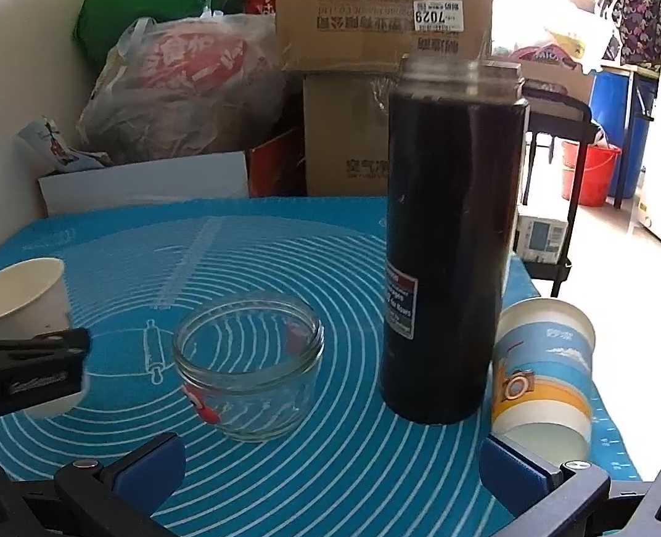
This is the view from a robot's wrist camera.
**Question:** Estimate depth: the point at (641, 2). Report lengths in m. Roughly is fine. Use a full sentence.
**Answer:** From the lens, the point at (641, 2) is about 1.43 m away.

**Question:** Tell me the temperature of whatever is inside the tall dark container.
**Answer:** I can't tell its temperature from a photo.

**Question:** Not the pixel distance, the real one: how far is the point at (191, 452) from the blue mat at (340, 490)? Report lengths in m. Roughly is fine. Reply in plain English.
**Answer:** Straight-line distance, the point at (191, 452) to the blue mat at (340, 490): 0.09 m.

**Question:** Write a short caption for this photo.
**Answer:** Containers and cups on a blue mat

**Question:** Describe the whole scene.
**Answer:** A blue mat with white circular lines covers a table holding a low glass jar, a tall dark container and paper cups. Parts of a black gripper show along the edges. Cardboard boxes and plastic bags are piled behind, and a red bucket stands on the floor in the background.

